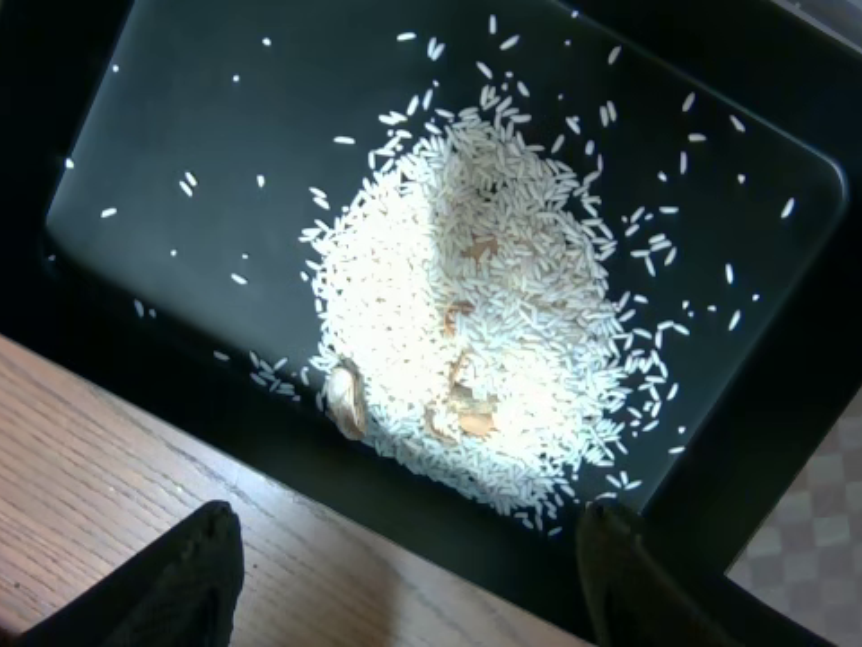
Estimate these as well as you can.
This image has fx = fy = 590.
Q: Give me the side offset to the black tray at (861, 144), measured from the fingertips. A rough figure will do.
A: Right 15 cm
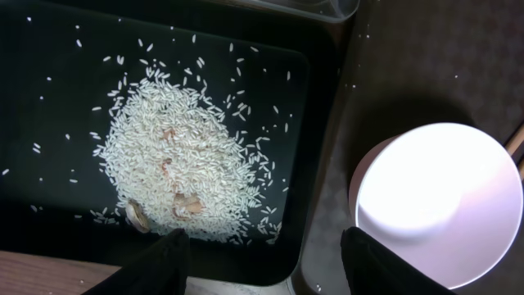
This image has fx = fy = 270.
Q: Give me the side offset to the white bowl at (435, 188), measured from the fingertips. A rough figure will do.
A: Right 15 cm
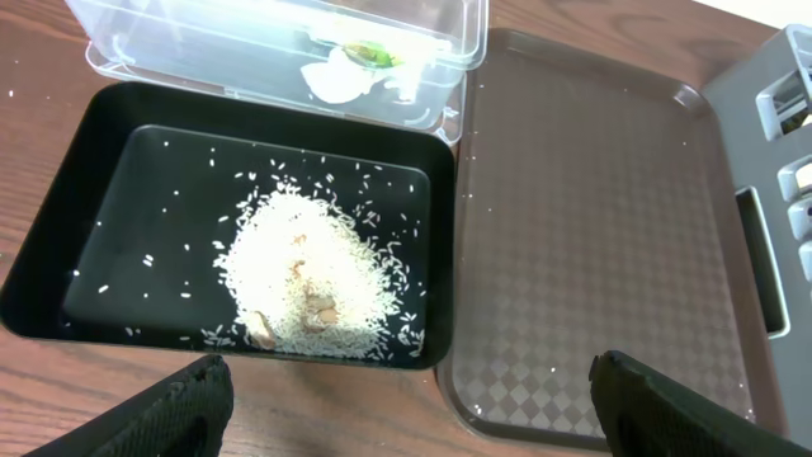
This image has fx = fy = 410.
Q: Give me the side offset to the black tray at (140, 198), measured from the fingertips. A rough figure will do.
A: Left 20 cm
